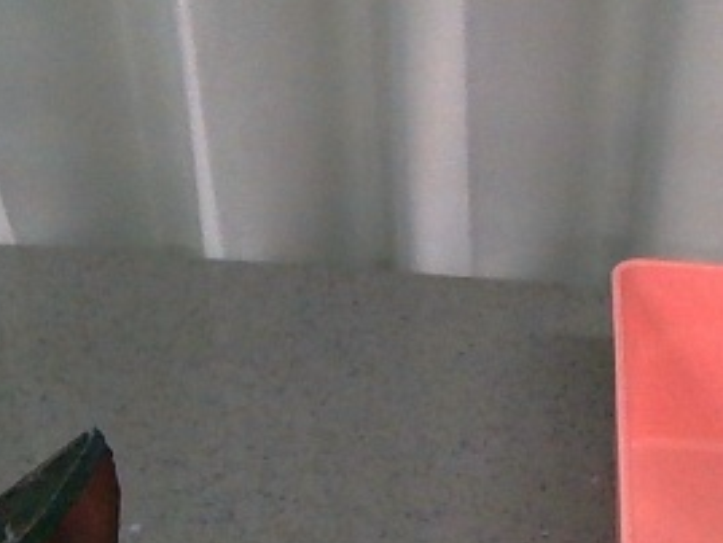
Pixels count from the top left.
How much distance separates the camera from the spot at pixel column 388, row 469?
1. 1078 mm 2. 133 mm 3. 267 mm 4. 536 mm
4.
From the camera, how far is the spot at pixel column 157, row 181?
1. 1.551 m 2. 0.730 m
2.
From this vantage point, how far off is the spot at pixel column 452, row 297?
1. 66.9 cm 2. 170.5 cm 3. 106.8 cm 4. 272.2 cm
1.
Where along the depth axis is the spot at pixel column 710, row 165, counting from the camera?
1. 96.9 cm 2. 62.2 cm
2.
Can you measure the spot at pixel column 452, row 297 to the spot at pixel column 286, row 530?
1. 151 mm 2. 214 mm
2.
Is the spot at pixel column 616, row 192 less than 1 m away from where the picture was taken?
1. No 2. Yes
2.
